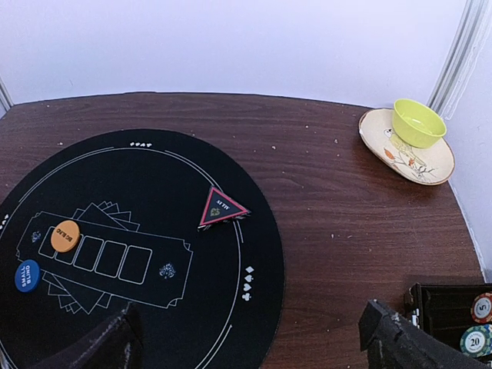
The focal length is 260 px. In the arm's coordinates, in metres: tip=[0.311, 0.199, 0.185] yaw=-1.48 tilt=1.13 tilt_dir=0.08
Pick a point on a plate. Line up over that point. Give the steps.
Plate: pixel (384, 150)
Where the gripper would land: (252, 352)
Error right in the image ≈ 0.234 m
Error up in the image ≈ 0.290 m
Image right, in the arm's axes = (cos(yaw), sin(yaw)) = (cos(-1.48), sin(-1.48)) = (0.091, -0.996)
Image up, in the arm's axes = (-sin(yaw), cos(yaw)) = (0.996, 0.091)
Move = error right · image right + error up · image up = 0.234 · (0.091, -0.996) + 0.290 · (0.996, 0.091) = (0.310, -0.207) m
Goal = tip + move = (0.311, 0.199) + (0.310, -0.207) = (0.621, -0.008) m
Distance to move = √(0.310² + (-0.207)²) = 0.373 m
Lined up already (within 0.02 m)? 0.373 ≥ 0.02, so no
